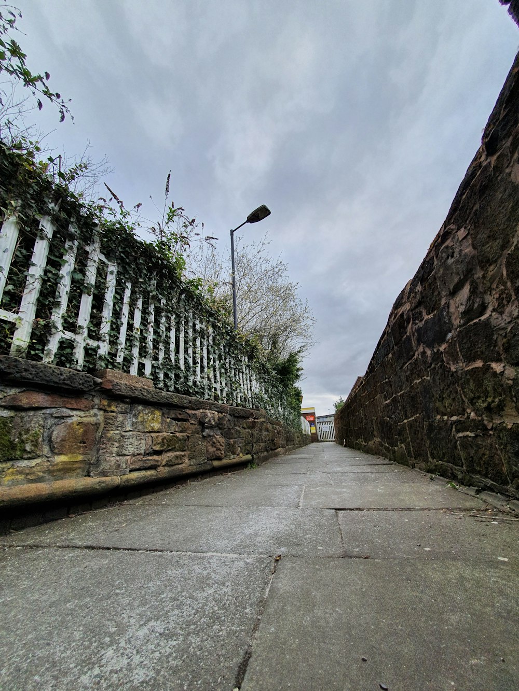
How big is the paving slab @ x=387, y=496 along its longest side?
Options: 3 ft | 5 ft
3 ft
